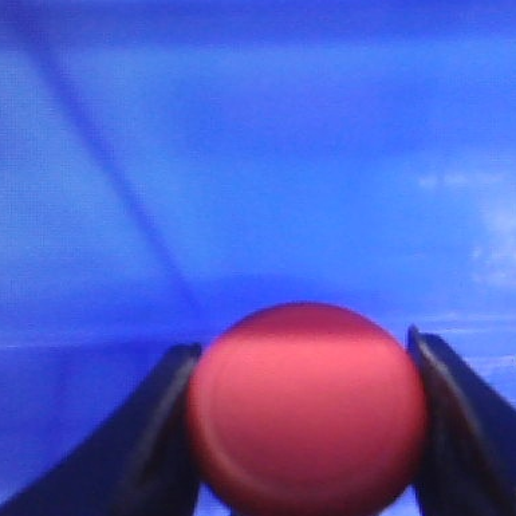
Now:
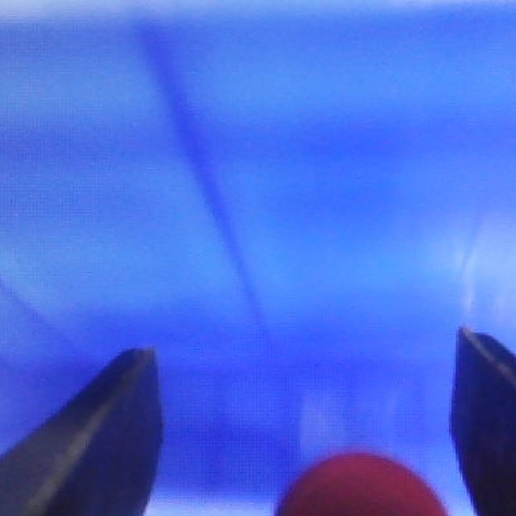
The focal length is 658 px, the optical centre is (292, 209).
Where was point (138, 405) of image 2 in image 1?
on the gripper
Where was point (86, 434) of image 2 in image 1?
on the gripper
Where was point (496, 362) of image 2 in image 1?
on the gripper
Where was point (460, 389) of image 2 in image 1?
on the gripper
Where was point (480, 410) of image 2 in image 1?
on the gripper
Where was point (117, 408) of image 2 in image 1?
on the gripper
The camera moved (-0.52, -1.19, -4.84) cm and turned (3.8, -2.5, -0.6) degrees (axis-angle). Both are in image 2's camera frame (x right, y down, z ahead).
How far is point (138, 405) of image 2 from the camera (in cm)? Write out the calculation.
In image 1: it moves with the camera, so can't triangulate
Estimated depth ≈ 10.2 cm
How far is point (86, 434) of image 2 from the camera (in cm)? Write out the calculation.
In image 1: it moves with the camera, so can't triangulate
Estimated depth ≈ 8.4 cm
